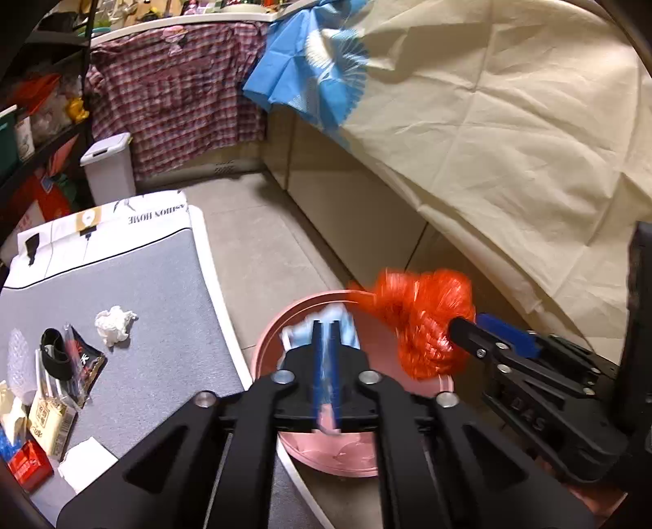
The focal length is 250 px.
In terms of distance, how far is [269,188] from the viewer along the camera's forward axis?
43.33 inches

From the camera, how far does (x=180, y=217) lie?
34.6cm

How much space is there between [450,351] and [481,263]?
0.497 feet

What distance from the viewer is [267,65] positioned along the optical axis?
0.575 meters

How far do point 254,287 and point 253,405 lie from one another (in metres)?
0.651

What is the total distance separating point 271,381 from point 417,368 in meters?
0.117

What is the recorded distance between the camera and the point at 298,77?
542 mm

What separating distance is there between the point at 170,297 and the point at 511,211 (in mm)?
388

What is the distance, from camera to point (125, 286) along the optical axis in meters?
0.243

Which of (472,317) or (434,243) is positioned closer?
(472,317)

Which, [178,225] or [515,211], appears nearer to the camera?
[515,211]

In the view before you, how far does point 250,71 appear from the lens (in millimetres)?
760

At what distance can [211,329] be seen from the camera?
22.8 cm

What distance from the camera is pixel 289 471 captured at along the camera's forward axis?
0.148 m

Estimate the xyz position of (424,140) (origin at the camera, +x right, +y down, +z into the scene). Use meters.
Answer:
(0.130, -0.165, 0.287)

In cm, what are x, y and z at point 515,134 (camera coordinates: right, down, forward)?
(20.3, -14.1, 18.4)

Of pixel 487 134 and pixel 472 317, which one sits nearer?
pixel 472 317

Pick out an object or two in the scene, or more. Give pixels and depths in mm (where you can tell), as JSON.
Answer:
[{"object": "crumpled white tissue", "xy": [115, 324], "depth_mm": 188}, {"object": "black snack wrapper", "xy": [82, 366]}, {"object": "red packet", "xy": [29, 464]}]
